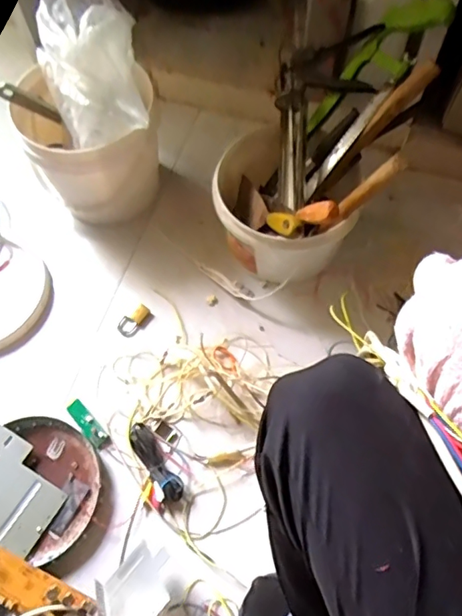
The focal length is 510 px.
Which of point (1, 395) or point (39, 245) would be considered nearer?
point (1, 395)

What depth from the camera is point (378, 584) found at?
0.332m

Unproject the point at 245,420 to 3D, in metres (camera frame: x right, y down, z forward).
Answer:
(0.021, 0.163, 0.745)

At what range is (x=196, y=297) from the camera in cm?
86.3

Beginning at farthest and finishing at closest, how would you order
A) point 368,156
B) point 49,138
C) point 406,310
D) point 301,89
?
point 368,156
point 49,138
point 301,89
point 406,310

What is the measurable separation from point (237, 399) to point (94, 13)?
577mm

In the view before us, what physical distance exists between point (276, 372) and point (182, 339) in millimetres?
161

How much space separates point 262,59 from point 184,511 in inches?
32.09

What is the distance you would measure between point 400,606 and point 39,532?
54.6 cm

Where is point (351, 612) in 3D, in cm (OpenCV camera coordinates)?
(8.0, 20.3, 34.5)

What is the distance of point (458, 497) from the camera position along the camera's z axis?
0.377m

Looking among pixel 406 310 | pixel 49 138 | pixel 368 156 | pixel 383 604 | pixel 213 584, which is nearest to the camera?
pixel 383 604

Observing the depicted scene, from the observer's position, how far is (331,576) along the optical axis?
0.357 meters

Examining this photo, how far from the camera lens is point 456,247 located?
3.340 feet

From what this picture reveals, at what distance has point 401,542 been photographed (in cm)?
33.8

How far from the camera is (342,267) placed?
2.874 ft

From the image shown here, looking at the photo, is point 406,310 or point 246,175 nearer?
point 406,310

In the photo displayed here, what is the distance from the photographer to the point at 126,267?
2.921 ft

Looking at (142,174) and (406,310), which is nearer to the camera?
(406,310)

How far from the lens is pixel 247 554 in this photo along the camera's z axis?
0.690 meters

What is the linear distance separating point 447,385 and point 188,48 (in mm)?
960

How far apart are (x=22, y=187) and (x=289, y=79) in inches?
21.24

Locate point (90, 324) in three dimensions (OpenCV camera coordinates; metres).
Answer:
(-0.231, 0.027, 0.843)
